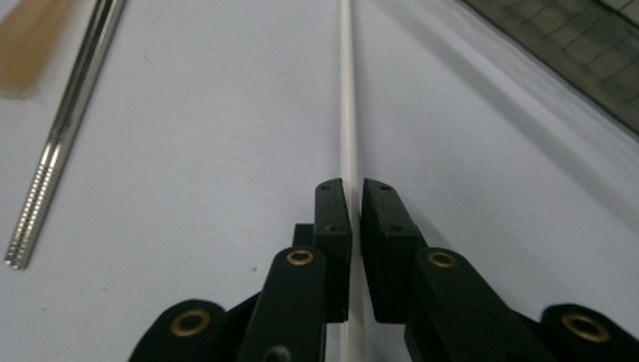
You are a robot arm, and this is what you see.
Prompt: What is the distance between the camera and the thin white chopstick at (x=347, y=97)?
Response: 13.7 centimetres

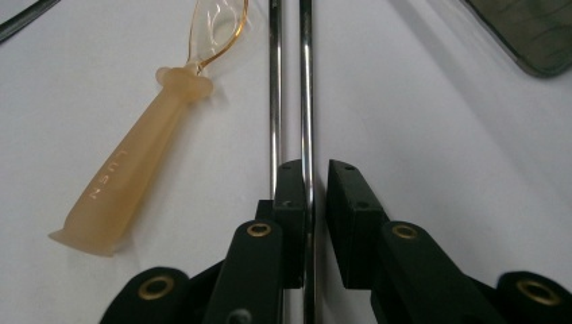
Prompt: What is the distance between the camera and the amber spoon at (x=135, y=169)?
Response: 10.9 centimetres

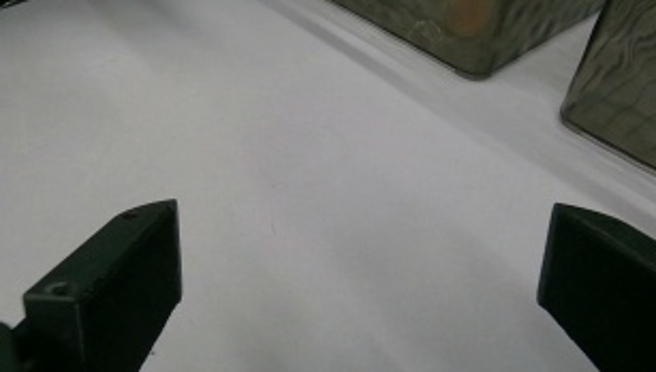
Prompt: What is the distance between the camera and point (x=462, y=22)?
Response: 22.0 centimetres

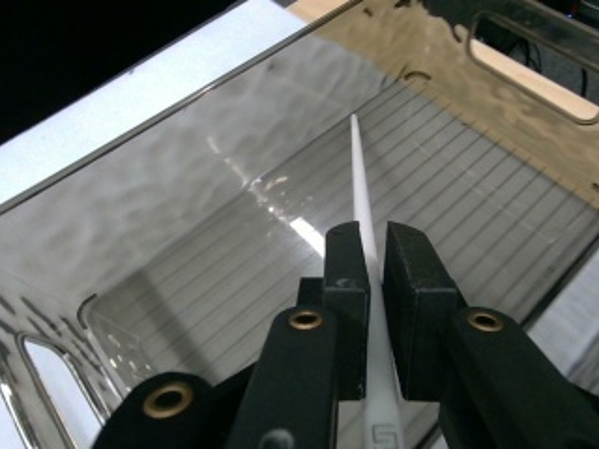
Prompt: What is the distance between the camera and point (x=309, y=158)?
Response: 24.3 centimetres

